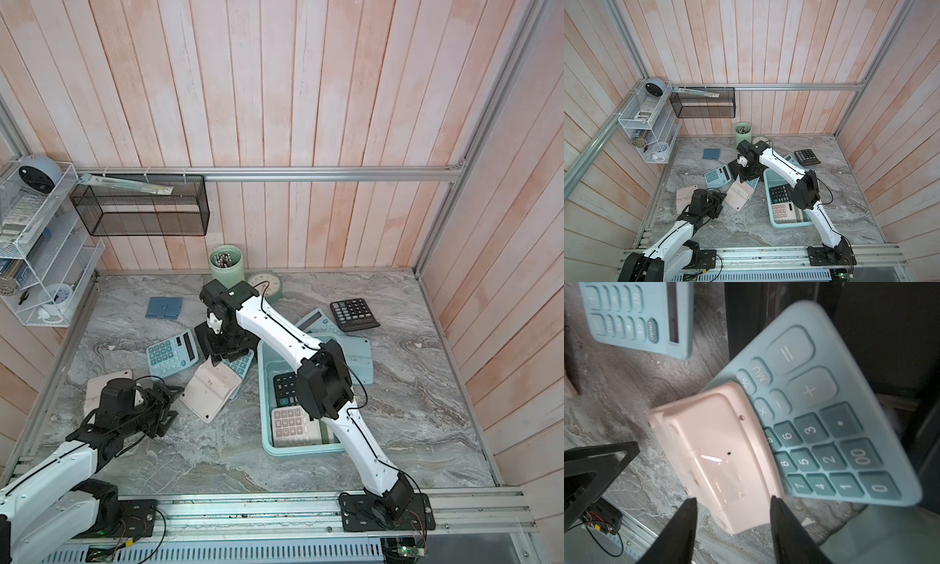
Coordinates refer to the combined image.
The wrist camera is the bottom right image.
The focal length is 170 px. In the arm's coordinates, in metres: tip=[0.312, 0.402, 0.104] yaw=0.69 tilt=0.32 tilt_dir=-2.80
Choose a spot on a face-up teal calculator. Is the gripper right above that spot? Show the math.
Face-up teal calculator: pixel (824, 423)
Going straight down, the gripper lands at: (747, 474)
Error right in the image ≈ 0.043 m
Error up in the image ≈ 0.041 m
Image right, in the arm's axes = (cos(yaw), sin(yaw)) = (cos(0.69), sin(0.69)) = (0.771, 0.637)
Image up, in the arm's axes = (-sin(yaw), cos(yaw)) = (-0.637, 0.771)
Move = error right * image right + error up * image up = 0.043 * (0.771, 0.637) + 0.041 * (-0.637, 0.771) = (0.007, 0.059) m
New position = tip + move = (0.312, 0.402) + (0.007, 0.059) = (0.319, 0.461) m
Length of the move = sqrt(0.007^2 + 0.059^2) = 0.059 m
Lined up (within 0.02 m)? 0.059 >= 0.02, so no
